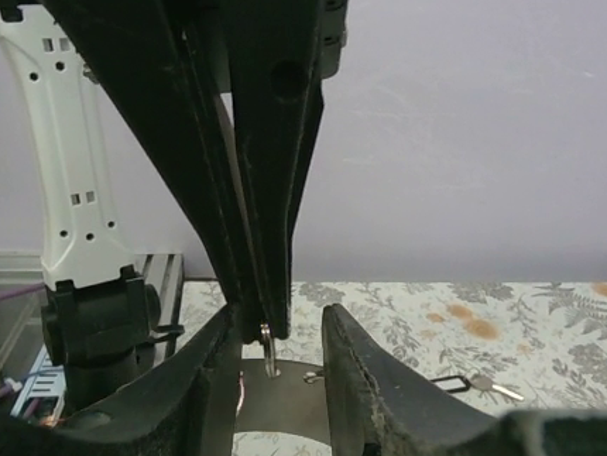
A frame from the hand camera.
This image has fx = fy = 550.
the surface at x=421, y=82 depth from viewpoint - 0.71m.
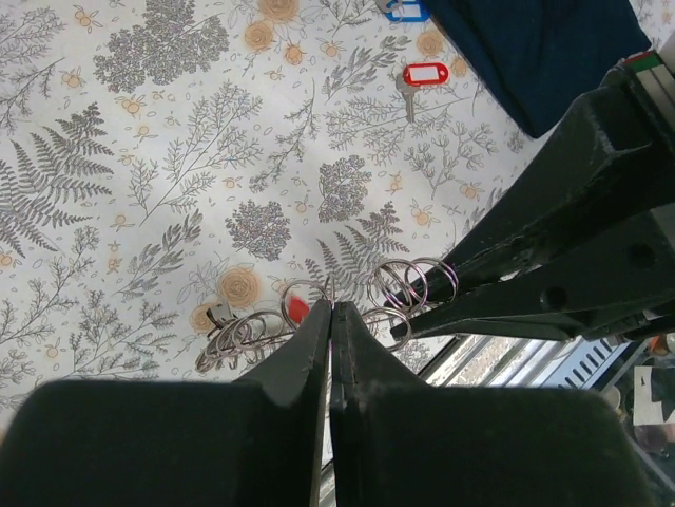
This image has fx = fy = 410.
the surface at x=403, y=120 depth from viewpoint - 0.42m.
